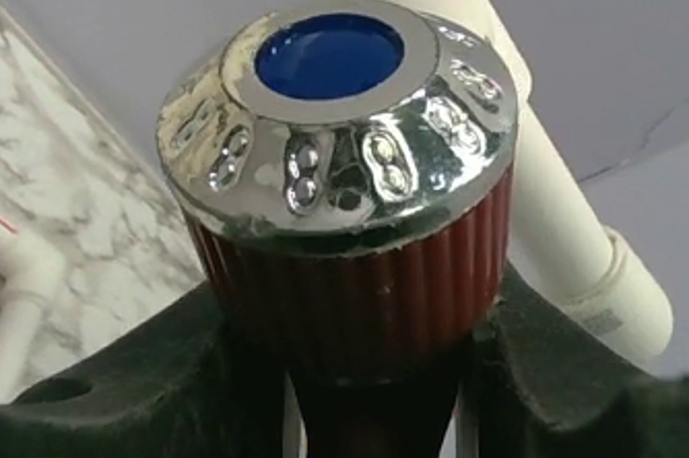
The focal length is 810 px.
the white pipe seen at column 34, row 269 forward offset from the jaw tips along the gripper's axis - 18.0 centimeters
L/R offset from the fingertips to the white pipe seen at column 34, row 269 - Left 23.0 centimeters
